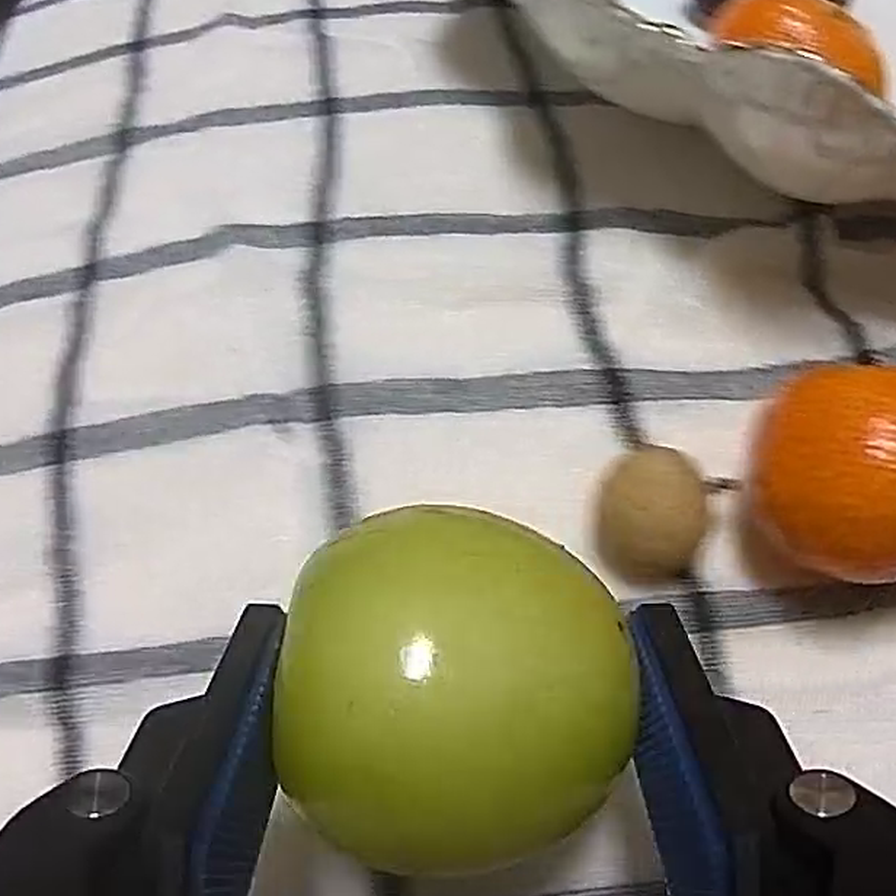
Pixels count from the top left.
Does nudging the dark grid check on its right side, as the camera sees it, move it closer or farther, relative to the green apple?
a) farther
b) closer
a)
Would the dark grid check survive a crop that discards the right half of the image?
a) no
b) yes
b)
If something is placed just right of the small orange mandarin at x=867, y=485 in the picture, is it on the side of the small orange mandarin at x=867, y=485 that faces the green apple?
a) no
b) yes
a)
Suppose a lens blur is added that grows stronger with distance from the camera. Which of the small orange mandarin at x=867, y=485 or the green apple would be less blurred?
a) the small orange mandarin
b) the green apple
b)
